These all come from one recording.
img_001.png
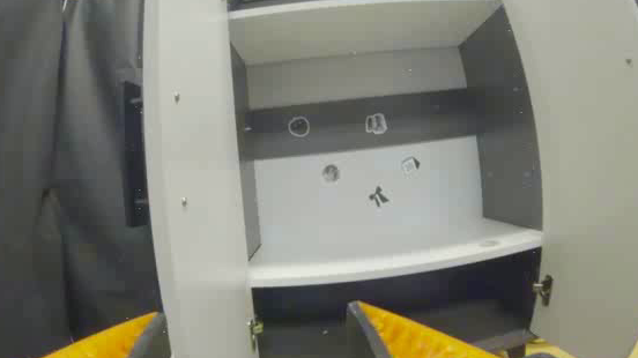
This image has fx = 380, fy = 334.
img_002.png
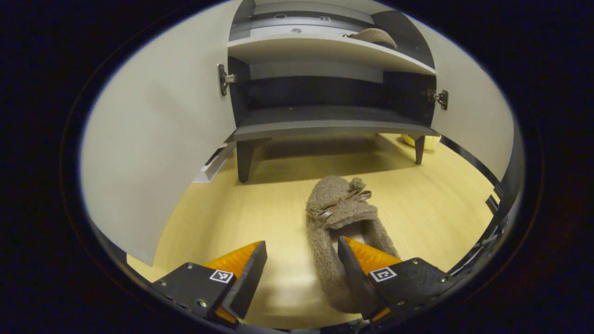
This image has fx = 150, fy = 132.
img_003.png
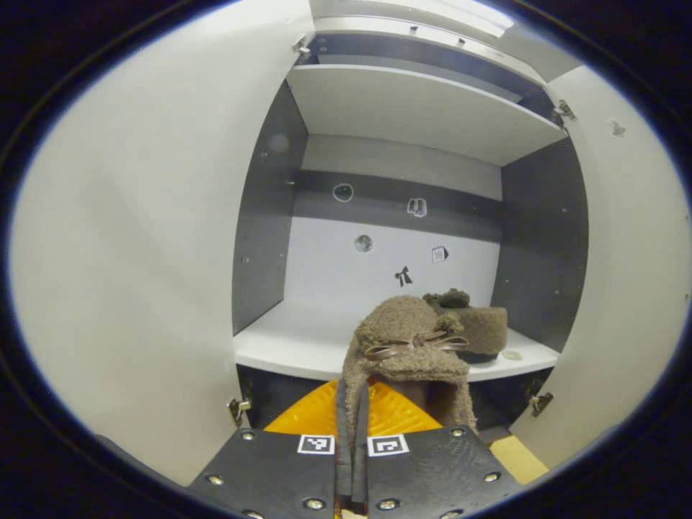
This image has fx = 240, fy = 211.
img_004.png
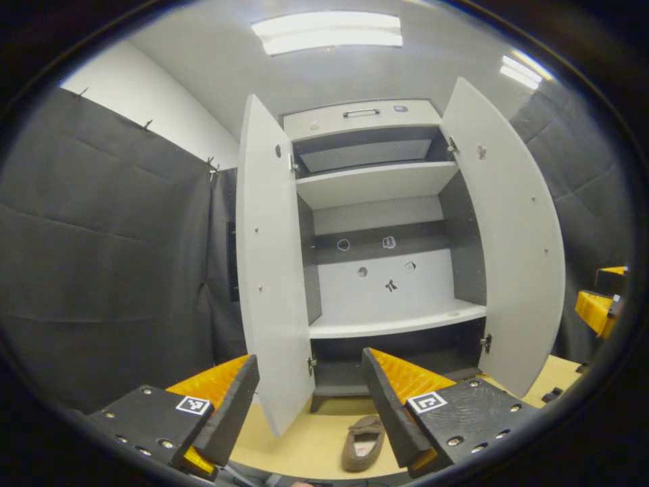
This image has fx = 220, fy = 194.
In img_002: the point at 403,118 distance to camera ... 0.307 meters
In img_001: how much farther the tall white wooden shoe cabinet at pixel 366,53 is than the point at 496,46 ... 0.156 meters
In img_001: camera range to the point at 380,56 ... 0.745 meters
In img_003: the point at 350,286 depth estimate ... 0.465 meters
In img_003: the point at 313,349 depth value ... 0.295 meters
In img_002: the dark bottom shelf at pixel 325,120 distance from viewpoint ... 0.260 meters
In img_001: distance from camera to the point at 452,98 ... 0.744 meters
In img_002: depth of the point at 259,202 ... 0.248 meters
